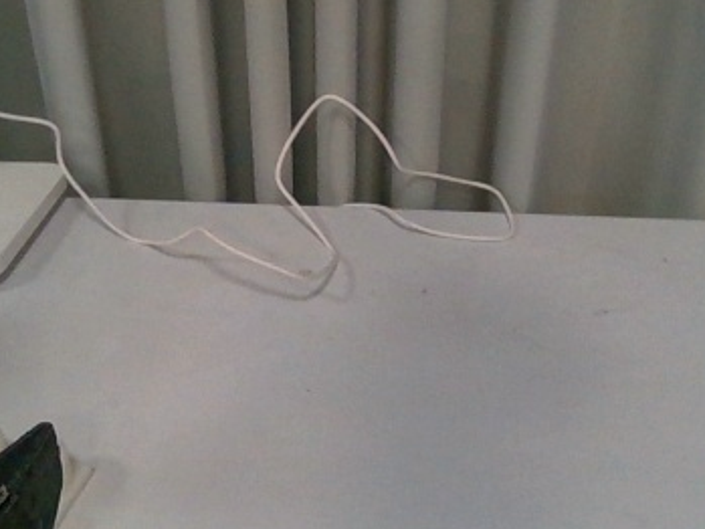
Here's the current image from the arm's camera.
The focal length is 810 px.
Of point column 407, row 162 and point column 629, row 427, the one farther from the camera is point column 407, row 162.
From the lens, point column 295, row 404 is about 15.7 inches away.
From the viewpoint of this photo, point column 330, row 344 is 17.3 inches away.
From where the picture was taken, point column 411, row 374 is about 16.5 inches away.
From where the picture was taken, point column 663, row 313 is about 18.5 inches away.
